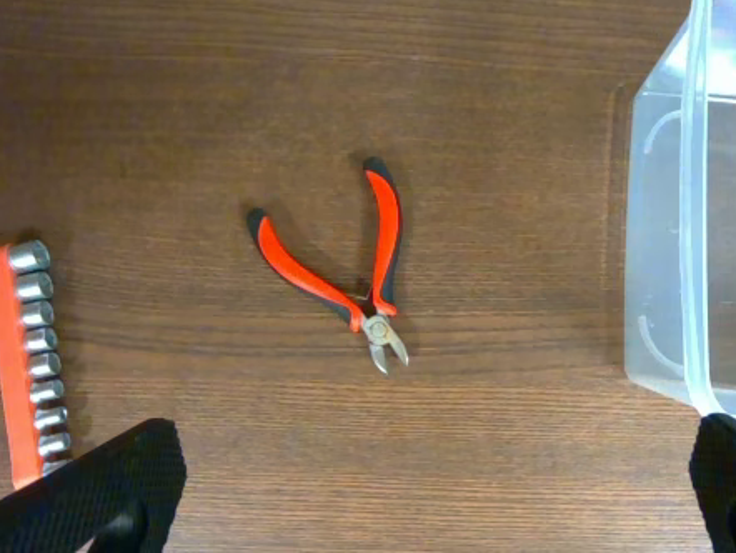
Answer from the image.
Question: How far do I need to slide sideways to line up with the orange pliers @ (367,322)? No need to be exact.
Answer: left: 4 centimeters

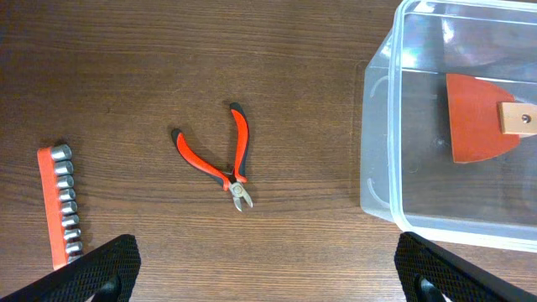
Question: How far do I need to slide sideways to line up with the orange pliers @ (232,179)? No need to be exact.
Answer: left: 4 centimeters

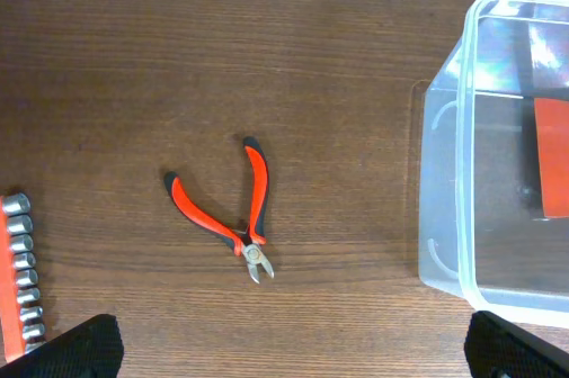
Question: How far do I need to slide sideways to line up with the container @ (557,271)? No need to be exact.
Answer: right: 20 centimeters

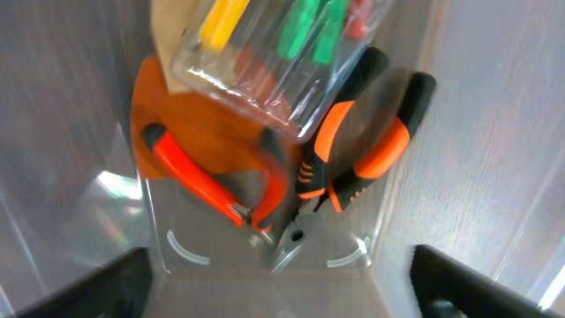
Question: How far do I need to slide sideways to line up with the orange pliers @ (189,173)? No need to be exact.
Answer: left: 5 centimeters

